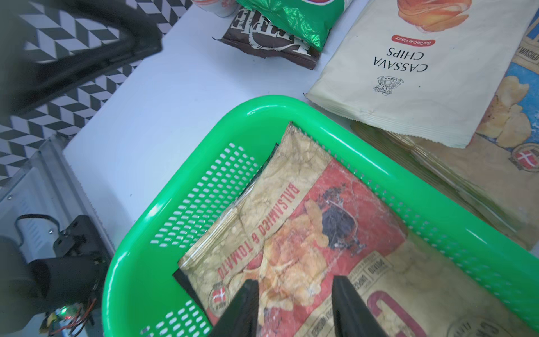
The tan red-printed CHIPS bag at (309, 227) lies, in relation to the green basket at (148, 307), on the right side of it in the image.
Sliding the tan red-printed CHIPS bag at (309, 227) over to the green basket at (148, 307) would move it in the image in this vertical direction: down.
